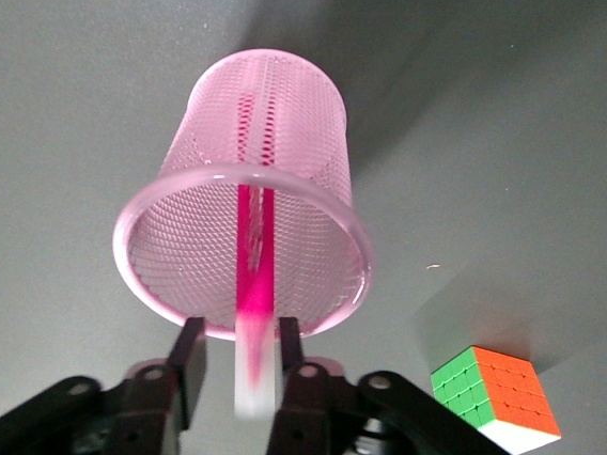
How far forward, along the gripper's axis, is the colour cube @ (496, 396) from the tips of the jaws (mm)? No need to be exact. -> 140
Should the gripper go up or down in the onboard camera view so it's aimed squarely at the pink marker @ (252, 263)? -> up
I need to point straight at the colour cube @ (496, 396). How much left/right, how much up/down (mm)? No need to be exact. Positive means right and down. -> [184, 98]
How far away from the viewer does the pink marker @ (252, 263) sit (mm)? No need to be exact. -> 148
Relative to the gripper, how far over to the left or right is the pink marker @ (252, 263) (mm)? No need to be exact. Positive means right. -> 5
